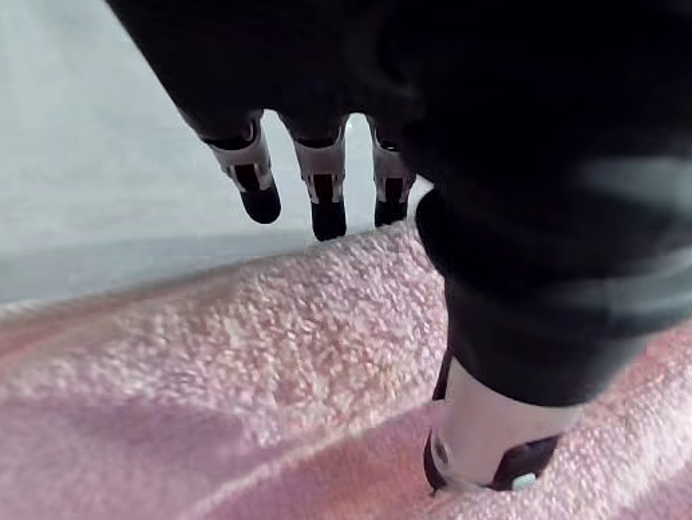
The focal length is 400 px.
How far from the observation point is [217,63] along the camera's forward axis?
0.268 feet

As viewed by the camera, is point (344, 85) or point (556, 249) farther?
point (344, 85)

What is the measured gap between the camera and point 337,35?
6.4 centimetres

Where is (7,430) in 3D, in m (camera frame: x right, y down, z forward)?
(-0.088, 0.045, 0.109)

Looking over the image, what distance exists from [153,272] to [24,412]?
6.0 cm

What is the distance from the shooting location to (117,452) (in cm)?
10.4

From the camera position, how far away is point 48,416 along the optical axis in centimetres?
10.8

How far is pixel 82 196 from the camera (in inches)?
7.19

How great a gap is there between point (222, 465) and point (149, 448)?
0.021m

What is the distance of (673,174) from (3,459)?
15.1 centimetres

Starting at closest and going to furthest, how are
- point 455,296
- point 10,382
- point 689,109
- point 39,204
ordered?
point 689,109 < point 455,296 < point 10,382 < point 39,204

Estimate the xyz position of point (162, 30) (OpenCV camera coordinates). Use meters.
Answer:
(-0.031, -0.039, 0.075)

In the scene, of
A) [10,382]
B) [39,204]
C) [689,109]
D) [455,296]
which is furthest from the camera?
[39,204]

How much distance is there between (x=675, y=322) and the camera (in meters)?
0.058

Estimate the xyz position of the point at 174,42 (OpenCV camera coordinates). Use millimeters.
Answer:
(-30, -38, 78)

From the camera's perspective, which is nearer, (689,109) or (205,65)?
(689,109)

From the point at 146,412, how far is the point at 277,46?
9.3 centimetres

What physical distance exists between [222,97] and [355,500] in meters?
0.106

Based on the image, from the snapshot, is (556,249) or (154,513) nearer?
(556,249)

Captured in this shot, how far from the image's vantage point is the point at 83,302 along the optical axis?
0.132 meters

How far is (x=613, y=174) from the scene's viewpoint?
0.047 metres

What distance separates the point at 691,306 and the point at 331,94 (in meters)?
0.072

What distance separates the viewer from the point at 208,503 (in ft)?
0.374
